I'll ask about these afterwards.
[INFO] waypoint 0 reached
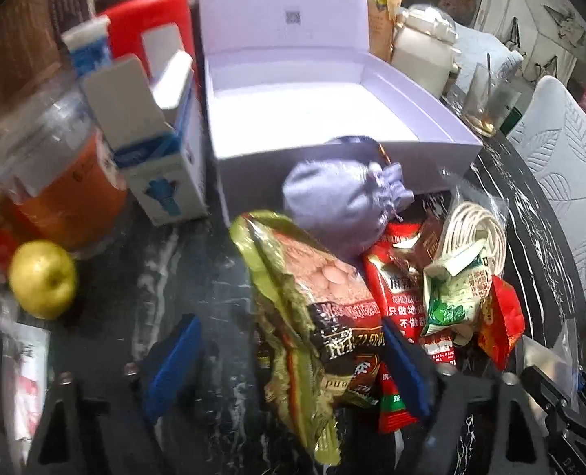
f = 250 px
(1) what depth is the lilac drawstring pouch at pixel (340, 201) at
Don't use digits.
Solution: one hundred twenty-five millimetres
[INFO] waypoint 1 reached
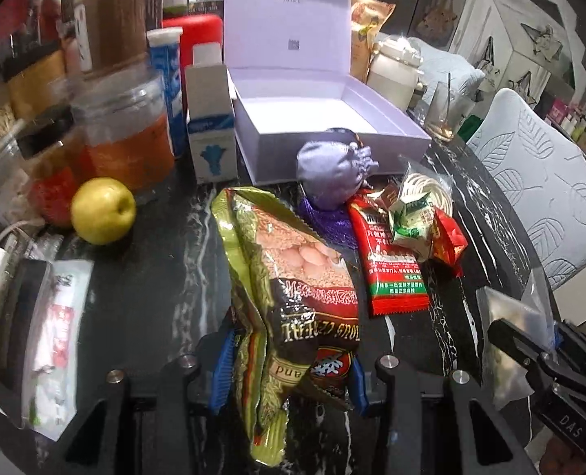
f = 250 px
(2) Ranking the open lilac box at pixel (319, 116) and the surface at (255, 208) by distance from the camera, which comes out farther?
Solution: the open lilac box at pixel (319, 116)
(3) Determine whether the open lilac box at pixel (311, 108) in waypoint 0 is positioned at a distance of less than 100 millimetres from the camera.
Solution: no
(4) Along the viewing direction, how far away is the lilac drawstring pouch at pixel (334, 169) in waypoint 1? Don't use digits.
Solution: two hundred five millimetres
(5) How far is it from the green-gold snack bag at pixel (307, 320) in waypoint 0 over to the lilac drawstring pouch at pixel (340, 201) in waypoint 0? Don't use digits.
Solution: sixty-eight millimetres
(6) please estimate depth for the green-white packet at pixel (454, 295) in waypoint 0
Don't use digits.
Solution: one hundred sixteen millimetres
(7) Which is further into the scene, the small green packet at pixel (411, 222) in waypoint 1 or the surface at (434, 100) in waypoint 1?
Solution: the surface at (434, 100) in waypoint 1
